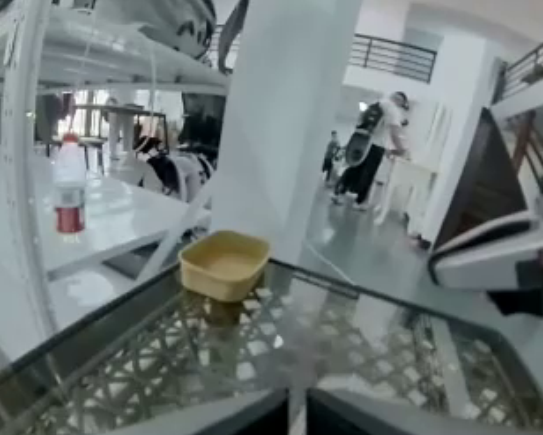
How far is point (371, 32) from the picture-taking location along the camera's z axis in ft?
15.08

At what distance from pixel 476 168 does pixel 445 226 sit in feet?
1.99

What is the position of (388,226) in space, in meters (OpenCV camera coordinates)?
(1.334, 0.075, 2.886)

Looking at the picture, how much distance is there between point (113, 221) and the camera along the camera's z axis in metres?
0.63

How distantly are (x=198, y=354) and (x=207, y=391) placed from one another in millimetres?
49

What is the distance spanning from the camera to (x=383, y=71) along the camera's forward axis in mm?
4638

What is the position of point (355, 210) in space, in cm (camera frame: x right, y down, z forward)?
(104.4, -10.4, 325.8)

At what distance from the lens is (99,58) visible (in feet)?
1.94

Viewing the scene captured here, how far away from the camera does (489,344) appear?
13.94 inches

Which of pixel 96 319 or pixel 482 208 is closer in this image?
pixel 96 319

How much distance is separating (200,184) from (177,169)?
0.581 ft

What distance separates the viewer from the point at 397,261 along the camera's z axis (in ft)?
6.46

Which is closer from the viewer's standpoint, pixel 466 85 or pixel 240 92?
pixel 240 92

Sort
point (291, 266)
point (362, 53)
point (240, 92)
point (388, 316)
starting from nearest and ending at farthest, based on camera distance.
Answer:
1. point (388, 316)
2. point (291, 266)
3. point (240, 92)
4. point (362, 53)

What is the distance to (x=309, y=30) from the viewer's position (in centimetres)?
53.5

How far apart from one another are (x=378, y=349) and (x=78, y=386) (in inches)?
14.14

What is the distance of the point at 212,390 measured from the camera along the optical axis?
0.721 feet

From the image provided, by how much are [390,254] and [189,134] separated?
2.29 meters

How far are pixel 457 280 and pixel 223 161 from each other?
58.5 cm

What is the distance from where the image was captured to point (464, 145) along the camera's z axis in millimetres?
2019

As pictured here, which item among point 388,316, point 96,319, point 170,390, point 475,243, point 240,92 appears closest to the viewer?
point 475,243

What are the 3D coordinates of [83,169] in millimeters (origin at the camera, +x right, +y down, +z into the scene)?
(-354, -100, 456)

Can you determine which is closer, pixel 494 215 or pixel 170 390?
pixel 170 390
